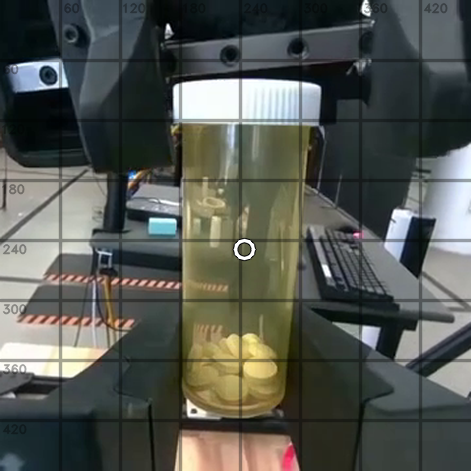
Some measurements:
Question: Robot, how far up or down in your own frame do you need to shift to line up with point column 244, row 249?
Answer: up by 1.1 in

